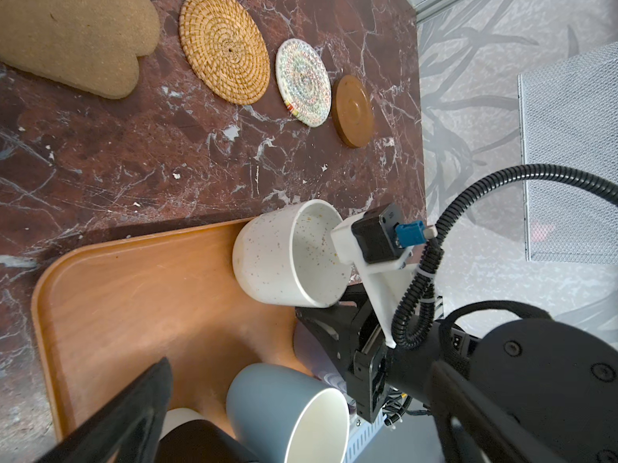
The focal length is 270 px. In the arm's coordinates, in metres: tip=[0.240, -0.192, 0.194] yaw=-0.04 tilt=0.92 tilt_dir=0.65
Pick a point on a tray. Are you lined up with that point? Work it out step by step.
Tray: pixel (133, 301)
Where the gripper would land, going straight down: (140, 303)
Error right in the image ≈ -0.005 m
Error up in the image ≈ 0.002 m
Image right, in the arm's axes = (cos(yaw), sin(yaw)) = (cos(-0.04), sin(-0.04)) = (0.999, -0.040)
Image up, in the arm's axes = (-sin(yaw), cos(yaw)) = (0.040, 0.999)
Move = error right · image right + error up · image up = -0.005 · (0.999, -0.040) + 0.002 · (0.040, 0.999) = (-0.005, 0.002) m
Target = tip + move = (0.240, -0.192) + (-0.005, 0.002) = (0.235, -0.190) m
Distance to move = √((-0.005)² + 0.002²) = 0.005 m
Lined up (within 0.02 m)? 0.005 < 0.02, so yes
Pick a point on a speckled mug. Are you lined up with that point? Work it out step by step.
Speckled mug: pixel (288, 267)
Where the gripper would land, going straight down: (140, 303)
Error right in the image ≈ 0.081 m
Error up in the image ≈ 0.027 m
Image right, in the arm's axes = (cos(yaw), sin(yaw)) = (cos(-0.04), sin(-0.04)) = (0.999, -0.040)
Image up, in the arm's axes = (-sin(yaw), cos(yaw)) = (0.040, 0.999)
Move = error right · image right + error up · image up = 0.081 · (0.999, -0.040) + 0.027 · (0.040, 0.999) = (0.082, 0.024) m
Target = tip + move = (0.240, -0.192) + (0.082, 0.024) = (0.322, -0.168) m
Distance to move = √(0.082² + 0.024²) = 0.085 m
Lined up (within 0.02 m)? 0.085 ≥ 0.02, so no
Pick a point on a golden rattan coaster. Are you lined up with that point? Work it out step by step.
Golden rattan coaster: pixel (219, 35)
Where the gripper would land, going straight down: (140, 303)
Error right in the image ≈ 0.063 m
Error up in the image ≈ 0.248 m
Image right, in the arm's axes = (cos(yaw), sin(yaw)) = (cos(-0.04), sin(-0.04)) = (0.999, -0.040)
Image up, in the arm's axes = (-sin(yaw), cos(yaw)) = (0.040, 0.999)
Move = error right · image right + error up · image up = 0.063 · (0.999, -0.040) + 0.248 · (0.040, 0.999) = (0.073, 0.245) m
Target = tip + move = (0.240, -0.192) + (0.073, 0.245) = (0.313, 0.053) m
Distance to move = √(0.073² + 0.245²) = 0.256 m
Lined up (within 0.02 m)? 0.256 ≥ 0.02, so no
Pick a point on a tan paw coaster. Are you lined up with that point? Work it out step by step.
Tan paw coaster: pixel (75, 37)
Where the gripper would land, going straight down: (140, 303)
Error right in the image ≈ -0.049 m
Error up in the image ≈ 0.186 m
Image right, in the arm's axes = (cos(yaw), sin(yaw)) = (cos(-0.04), sin(-0.04)) = (0.999, -0.040)
Image up, in the arm's axes = (-sin(yaw), cos(yaw)) = (0.040, 0.999)
Move = error right · image right + error up · image up = -0.049 · (0.999, -0.040) + 0.186 · (0.040, 0.999) = (-0.042, 0.188) m
Target = tip + move = (0.240, -0.192) + (-0.042, 0.188) = (0.198, -0.004) m
Distance to move = √((-0.042)² + 0.188²) = 0.193 m
Lined up (within 0.02 m)? 0.193 ≥ 0.02, so no
